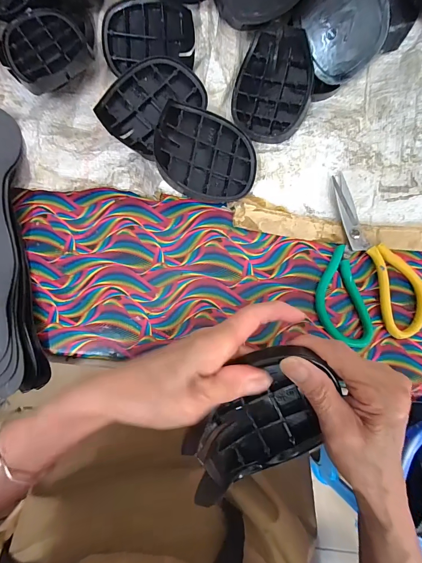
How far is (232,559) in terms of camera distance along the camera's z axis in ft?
0.937

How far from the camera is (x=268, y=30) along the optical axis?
342 millimetres

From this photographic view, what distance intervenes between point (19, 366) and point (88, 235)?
154mm

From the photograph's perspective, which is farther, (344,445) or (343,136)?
(343,136)

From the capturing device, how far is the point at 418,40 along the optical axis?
1.161 feet

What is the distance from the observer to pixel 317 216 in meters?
0.338

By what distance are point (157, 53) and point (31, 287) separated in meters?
0.312

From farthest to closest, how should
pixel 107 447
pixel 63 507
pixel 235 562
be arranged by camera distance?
pixel 107 447, pixel 63 507, pixel 235 562

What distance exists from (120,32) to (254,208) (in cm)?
26.8

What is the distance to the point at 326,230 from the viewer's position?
0.336 m

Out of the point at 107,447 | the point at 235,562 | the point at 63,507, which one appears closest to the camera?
the point at 235,562

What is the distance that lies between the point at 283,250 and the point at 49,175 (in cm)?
28.1

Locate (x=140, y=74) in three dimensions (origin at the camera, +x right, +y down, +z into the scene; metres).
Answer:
(-0.074, -0.219, 0.314)

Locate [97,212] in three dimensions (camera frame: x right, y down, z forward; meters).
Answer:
(-0.132, -0.080, 0.342)

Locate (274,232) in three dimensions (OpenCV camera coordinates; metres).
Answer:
(0.072, -0.056, 0.335)

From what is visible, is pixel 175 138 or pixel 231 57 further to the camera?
pixel 231 57

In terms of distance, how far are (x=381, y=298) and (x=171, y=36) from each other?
0.385m

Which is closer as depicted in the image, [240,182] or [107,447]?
[240,182]

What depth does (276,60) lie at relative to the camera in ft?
1.150

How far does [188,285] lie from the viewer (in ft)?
1.071

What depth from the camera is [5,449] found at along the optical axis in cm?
22.0

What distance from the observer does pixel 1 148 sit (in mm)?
339

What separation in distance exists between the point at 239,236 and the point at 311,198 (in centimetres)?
9.6
